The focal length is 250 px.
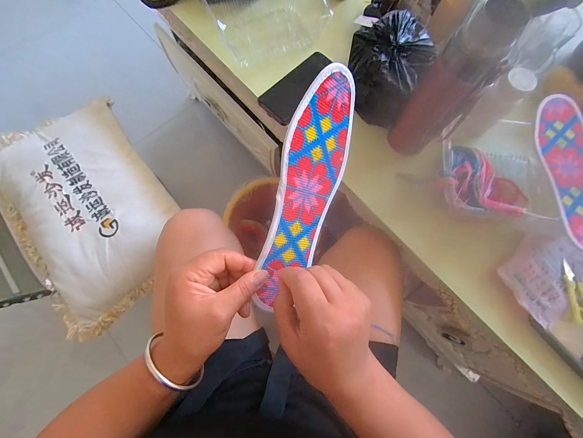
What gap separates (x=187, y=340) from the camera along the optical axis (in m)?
0.214

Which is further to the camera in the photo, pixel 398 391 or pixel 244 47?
pixel 244 47

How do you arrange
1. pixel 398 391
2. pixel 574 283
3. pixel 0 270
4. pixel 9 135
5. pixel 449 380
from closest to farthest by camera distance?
pixel 398 391 → pixel 574 283 → pixel 0 270 → pixel 9 135 → pixel 449 380

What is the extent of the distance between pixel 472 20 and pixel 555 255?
0.367 m

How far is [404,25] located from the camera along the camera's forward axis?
1.340 ft

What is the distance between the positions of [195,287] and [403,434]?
0.225 metres

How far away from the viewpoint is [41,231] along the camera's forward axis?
1.725 feet

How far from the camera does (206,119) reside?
3.564 ft

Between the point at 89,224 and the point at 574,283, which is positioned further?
the point at 89,224

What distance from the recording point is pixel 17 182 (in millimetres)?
544

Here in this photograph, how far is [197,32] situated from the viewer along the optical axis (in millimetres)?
513

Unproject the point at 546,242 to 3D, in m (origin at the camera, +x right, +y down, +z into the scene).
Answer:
(0.399, 0.036, 0.387)

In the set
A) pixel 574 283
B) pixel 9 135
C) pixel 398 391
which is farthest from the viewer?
pixel 9 135

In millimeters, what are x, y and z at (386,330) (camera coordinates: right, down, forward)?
(155, 182, 403)

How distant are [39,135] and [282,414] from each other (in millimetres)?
808

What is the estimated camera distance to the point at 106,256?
514mm

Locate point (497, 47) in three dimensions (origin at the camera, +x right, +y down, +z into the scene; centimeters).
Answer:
(21.7, -18.0, 26.0)

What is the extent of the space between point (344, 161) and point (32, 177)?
0.685m

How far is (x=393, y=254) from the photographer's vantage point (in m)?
0.426

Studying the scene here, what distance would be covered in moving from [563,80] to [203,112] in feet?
3.584

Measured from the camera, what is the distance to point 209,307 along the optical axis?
215 mm

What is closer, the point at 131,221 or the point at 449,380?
the point at 131,221

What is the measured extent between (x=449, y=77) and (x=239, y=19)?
0.443 meters
